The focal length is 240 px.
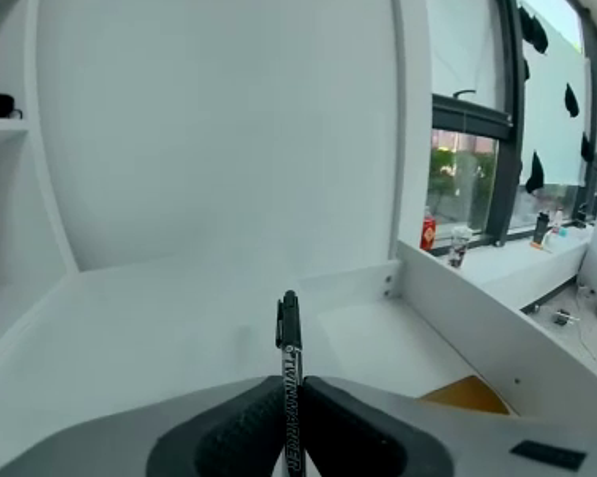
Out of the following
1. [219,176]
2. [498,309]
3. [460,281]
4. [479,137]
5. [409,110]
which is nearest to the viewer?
[498,309]

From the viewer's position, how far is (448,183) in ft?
3.615

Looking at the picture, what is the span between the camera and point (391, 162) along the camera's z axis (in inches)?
23.67

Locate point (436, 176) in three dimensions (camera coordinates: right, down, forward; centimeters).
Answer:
(66.4, -30.7, 106.3)

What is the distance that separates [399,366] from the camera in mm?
293

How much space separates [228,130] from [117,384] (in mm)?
455

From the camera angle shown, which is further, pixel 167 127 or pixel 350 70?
pixel 350 70

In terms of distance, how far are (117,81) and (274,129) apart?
1.070ft

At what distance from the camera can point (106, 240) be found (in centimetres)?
42.6

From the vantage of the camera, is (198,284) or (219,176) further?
(219,176)

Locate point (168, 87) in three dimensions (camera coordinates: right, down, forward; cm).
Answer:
(-24.3, -29.2, 38.5)

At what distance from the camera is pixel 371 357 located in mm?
315

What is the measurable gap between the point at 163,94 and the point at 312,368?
0.511 m

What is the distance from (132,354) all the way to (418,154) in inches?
28.27

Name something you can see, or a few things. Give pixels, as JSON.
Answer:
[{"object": "pen", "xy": [288, 381]}]

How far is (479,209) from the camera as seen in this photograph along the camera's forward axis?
1246mm

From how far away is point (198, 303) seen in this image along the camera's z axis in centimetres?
25.1

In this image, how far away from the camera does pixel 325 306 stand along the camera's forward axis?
41.4 centimetres
